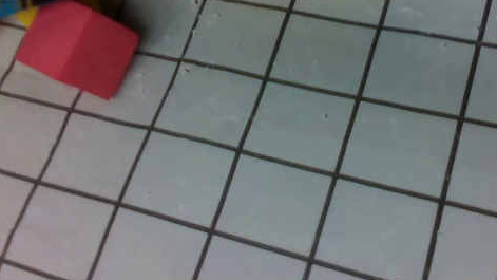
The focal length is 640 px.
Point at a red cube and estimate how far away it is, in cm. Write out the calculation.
Position in the image: (76, 45)
Opposite edges: (62, 82), (94, 11)
Size in the image = sqrt((94 - 62)**2 + (82 - 11)**2) = 78 px
Actual size ~ 3.5 cm
Depth = focal length * actual size / size in the image = 640 * 3.5 / 78 = 28.7 cm
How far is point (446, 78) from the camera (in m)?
0.29
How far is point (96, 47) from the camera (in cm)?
29.8
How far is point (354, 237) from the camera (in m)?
0.27
